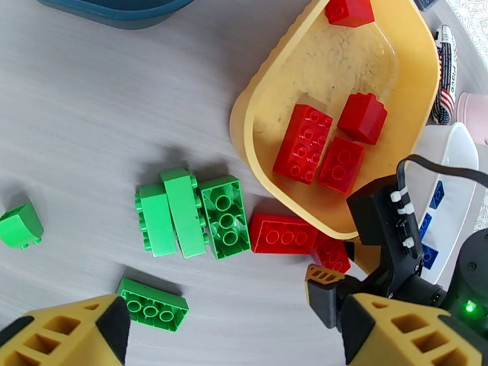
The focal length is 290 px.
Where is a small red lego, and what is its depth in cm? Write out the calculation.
Location: (298, 156)
Edges: (292, 178), (315, 108)
Apparent size = √((315 − 292)² + (178 − 108)²) = 74 px
Real size ≈ 6.3 cm
Distance from the camera = focal length × real size / apparent size = 290 × 6.3 / 74 = 24.7 cm
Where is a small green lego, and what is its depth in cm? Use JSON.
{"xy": [18, 228], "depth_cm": 16.8}
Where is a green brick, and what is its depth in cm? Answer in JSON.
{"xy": [156, 308], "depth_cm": 22.5}
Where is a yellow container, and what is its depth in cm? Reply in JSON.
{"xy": [321, 62], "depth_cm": 24.7}
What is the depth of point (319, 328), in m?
0.338
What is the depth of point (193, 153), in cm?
23.0
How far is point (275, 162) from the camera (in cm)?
25.1
